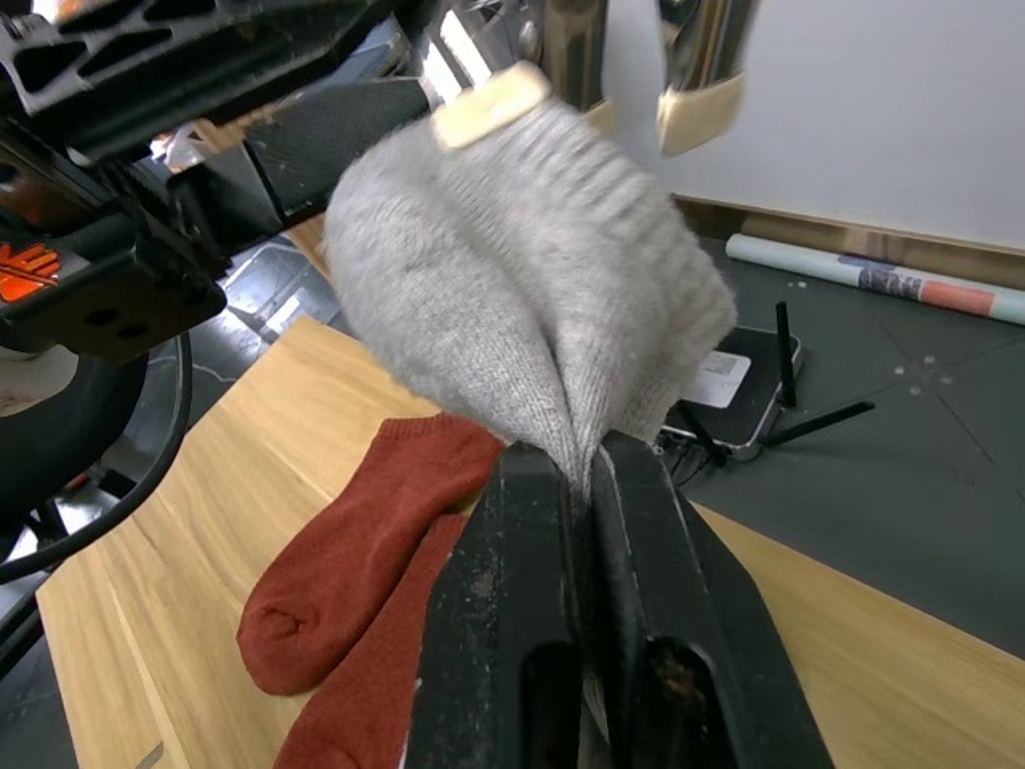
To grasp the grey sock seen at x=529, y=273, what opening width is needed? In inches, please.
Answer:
2.8 in
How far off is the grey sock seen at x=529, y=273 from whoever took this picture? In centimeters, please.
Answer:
10.4 cm
